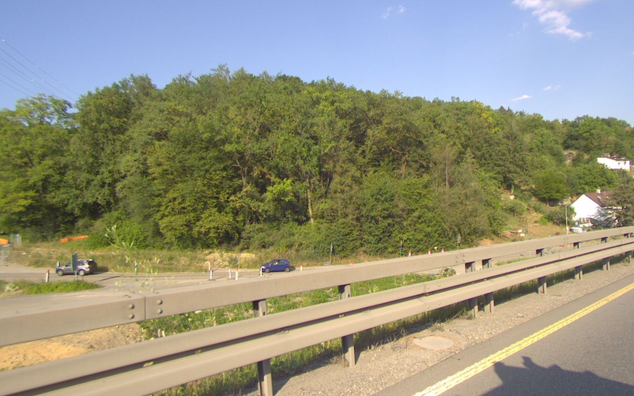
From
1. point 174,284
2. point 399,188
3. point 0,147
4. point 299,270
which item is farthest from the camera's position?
point 0,147

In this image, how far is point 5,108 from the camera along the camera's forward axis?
63.9 m

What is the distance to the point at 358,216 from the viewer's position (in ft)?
228

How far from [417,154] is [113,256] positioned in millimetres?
51586

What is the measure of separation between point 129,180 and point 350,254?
102 feet

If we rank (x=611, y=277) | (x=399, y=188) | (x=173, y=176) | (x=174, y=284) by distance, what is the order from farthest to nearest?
1. (x=399, y=188)
2. (x=173, y=176)
3. (x=174, y=284)
4. (x=611, y=277)

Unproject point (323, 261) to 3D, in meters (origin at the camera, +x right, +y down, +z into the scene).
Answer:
(0.95, 8.23, 54.67)

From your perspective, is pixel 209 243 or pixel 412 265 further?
pixel 209 243

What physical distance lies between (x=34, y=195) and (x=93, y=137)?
53.6 feet

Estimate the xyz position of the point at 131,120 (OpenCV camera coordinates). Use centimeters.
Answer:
(-3107, -1252, 6812)

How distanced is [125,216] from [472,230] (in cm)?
5384

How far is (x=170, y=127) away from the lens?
58196mm

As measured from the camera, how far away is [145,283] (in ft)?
140

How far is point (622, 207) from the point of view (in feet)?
265

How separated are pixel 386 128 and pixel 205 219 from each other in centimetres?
3869

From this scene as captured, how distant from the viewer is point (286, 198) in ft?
187

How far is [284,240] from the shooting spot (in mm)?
55735

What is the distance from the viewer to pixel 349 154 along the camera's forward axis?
5968cm

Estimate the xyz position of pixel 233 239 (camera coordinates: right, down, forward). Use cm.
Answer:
(-1226, 590, 5958)

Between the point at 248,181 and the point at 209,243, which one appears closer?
the point at 209,243

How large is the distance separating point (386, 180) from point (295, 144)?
14.2 meters

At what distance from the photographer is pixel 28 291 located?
40.2 m

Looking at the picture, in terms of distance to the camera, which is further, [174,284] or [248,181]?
[248,181]
